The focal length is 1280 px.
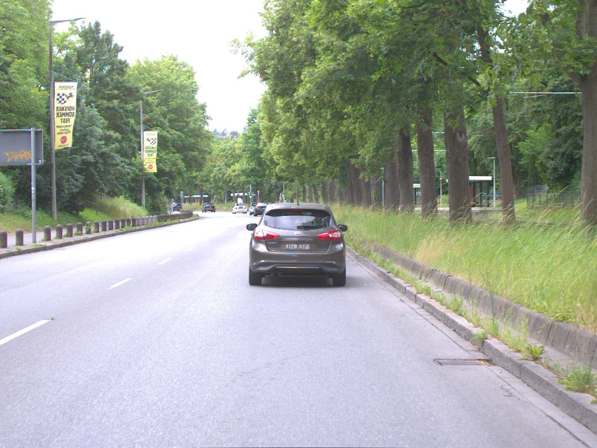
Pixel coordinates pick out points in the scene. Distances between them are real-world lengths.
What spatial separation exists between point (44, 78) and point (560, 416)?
60573 millimetres

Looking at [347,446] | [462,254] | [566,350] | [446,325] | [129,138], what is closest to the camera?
[347,446]

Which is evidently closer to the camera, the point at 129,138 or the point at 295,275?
the point at 295,275

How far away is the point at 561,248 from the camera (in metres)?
16.7

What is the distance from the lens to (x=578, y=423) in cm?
887

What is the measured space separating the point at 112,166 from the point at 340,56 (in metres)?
47.2

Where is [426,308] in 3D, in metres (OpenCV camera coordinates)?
(1.86, 1.22, 18.58)

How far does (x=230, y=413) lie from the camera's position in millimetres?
9228

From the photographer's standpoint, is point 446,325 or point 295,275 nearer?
point 446,325

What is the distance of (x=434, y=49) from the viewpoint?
27495 mm

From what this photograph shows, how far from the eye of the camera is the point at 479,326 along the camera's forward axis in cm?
1478

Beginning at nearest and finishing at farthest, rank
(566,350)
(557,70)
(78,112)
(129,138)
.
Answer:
(566,350)
(557,70)
(78,112)
(129,138)

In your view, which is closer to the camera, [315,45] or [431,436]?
[431,436]

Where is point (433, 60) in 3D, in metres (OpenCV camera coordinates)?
(3.27, -3.94, 30.98)

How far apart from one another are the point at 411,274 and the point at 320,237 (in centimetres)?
232

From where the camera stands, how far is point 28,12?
68180mm

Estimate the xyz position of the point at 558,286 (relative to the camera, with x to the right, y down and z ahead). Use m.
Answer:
(3.00, 0.72, 14.81)

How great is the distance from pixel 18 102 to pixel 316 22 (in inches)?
1397

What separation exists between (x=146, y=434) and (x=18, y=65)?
186ft

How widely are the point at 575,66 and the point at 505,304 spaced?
6290mm

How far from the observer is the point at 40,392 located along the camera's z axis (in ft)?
32.9

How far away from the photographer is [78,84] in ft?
227

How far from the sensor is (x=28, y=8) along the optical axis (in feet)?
223
